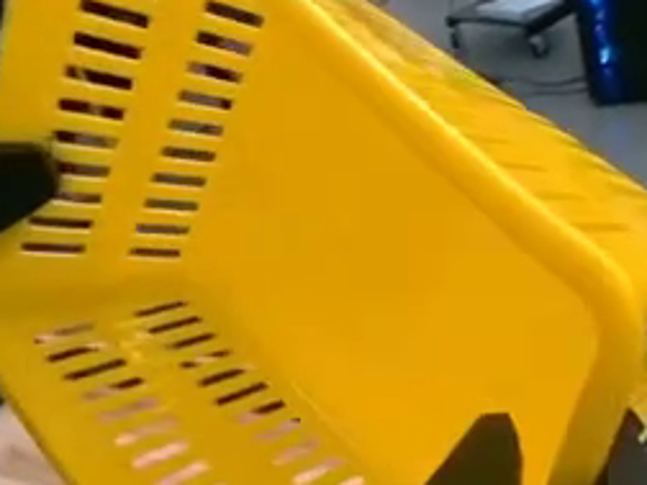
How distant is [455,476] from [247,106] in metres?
0.162

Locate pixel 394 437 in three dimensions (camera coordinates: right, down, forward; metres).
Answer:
(0.018, 0.049, 0.206)

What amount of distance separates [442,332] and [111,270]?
91mm

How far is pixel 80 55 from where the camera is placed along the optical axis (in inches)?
8.37

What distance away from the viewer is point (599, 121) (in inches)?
116.47

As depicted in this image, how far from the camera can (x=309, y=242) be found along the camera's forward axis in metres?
0.224

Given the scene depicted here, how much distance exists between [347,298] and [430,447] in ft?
0.145

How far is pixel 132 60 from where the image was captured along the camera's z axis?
21.7 cm

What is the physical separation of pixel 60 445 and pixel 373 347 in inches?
2.96

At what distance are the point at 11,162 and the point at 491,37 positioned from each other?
13.606ft

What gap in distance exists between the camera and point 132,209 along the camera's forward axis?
0.231 m

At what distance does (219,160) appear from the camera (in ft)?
0.765

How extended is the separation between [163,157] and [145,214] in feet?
0.052

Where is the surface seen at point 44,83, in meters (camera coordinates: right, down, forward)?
(-0.064, -0.037, 0.214)

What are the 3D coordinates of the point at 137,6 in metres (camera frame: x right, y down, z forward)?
(-0.042, -0.055, 0.211)

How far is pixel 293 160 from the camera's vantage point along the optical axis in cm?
22.5

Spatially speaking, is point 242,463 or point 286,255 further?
point 286,255

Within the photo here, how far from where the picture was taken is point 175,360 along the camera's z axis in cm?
22.4

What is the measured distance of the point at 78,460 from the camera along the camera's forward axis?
0.191 metres
